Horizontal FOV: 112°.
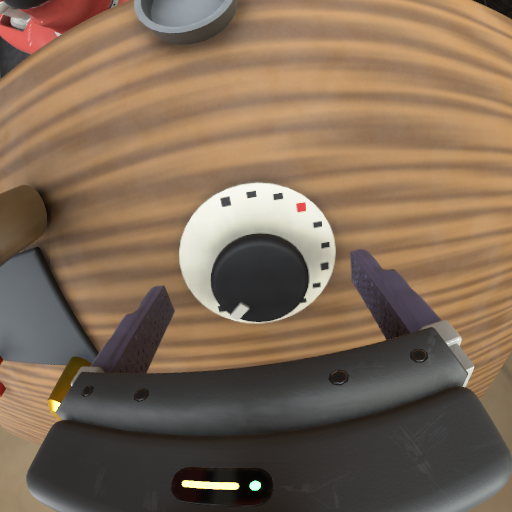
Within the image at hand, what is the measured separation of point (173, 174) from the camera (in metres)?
0.157

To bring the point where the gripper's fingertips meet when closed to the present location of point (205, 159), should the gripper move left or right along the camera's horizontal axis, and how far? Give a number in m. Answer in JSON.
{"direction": "left", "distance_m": 0.032}

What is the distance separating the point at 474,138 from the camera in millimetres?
145

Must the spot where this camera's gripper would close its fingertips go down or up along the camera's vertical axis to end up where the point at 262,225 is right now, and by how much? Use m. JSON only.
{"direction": "up", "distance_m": 0.036}

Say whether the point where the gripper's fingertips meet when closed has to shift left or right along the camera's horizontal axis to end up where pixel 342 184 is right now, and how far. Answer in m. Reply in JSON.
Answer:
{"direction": "right", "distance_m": 0.057}

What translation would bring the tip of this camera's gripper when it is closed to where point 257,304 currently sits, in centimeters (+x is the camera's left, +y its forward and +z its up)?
(0.0, 0.8, -1.3)

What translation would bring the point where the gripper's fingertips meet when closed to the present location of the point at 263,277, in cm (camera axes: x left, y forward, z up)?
(-0.4, 0.0, 0.4)

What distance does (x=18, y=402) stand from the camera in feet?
1.020

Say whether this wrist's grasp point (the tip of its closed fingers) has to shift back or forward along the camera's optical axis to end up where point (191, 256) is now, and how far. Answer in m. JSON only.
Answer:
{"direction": "forward", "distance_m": 0.025}

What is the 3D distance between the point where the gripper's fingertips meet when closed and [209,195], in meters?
0.065

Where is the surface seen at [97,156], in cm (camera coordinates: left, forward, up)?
(10.7, 14.7, 6.7)

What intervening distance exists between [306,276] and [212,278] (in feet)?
0.181

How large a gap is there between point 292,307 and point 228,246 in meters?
0.056

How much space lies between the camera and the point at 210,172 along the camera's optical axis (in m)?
0.158

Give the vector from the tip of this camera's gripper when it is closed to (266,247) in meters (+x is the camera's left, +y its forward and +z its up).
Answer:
(-0.005, -0.009, 0.021)

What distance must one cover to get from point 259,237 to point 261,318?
55 mm

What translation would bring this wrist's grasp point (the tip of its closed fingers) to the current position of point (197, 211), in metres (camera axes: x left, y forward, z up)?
(0.038, 0.011, 0.045)

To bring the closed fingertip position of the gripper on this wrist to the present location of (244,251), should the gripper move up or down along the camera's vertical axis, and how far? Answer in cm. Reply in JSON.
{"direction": "up", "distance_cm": 1.9}

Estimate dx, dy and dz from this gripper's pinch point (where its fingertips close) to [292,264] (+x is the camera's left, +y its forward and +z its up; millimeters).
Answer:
(-20, -3, 12)

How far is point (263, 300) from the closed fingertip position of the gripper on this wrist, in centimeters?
1.3
